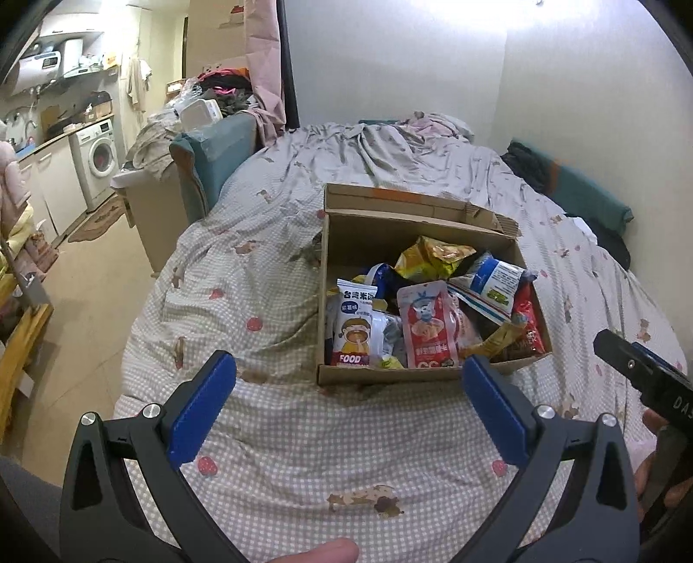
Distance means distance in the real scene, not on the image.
Question: Report the point-to-point distance between pixel (367, 74) and pixel (195, 340).
Answer: around 1664 millimeters

Question: Report the point-to-point distance between the blue-white bag at (498, 282) and the open cardboard box at (381, 376).
Answer: around 176 millimeters

Question: Report the point-to-point distance between the crumpled sheet at (381, 147) and the checked grey cover at (303, 442).
Answer: around 1164 millimeters

Question: Report the point-to-point distance between the red pouch at (429, 329) and the yellow bag at (433, 256).
Answer: around 88 millimeters

Question: Report the point-to-point distance between pixel (358, 413) and the red bag at (531, 325).
Answer: around 229 millimeters

Question: Report the point-to-point distance between pixel (266, 426) and pixel (333, 111).
Answer: around 1651 millimeters

